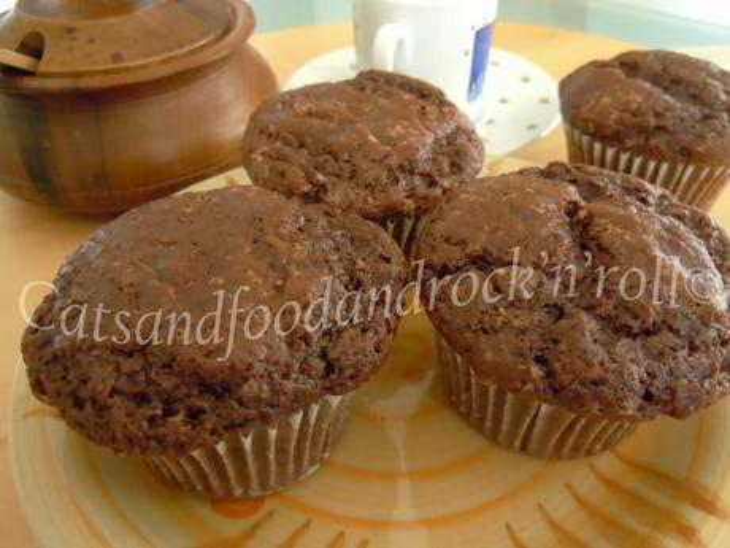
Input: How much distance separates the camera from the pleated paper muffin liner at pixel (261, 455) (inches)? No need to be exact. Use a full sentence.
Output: The camera is separated from the pleated paper muffin liner at pixel (261, 455) by 11 in.
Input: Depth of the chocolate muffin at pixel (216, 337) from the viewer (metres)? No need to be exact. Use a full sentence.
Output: In camera coordinates, the chocolate muffin at pixel (216, 337) has a depth of 0.28 m.
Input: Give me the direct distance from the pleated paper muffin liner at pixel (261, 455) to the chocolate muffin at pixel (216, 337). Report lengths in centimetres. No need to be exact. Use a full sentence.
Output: The distance of the pleated paper muffin liner at pixel (261, 455) from the chocolate muffin at pixel (216, 337) is about 4 cm.
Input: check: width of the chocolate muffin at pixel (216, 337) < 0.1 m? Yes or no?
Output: yes
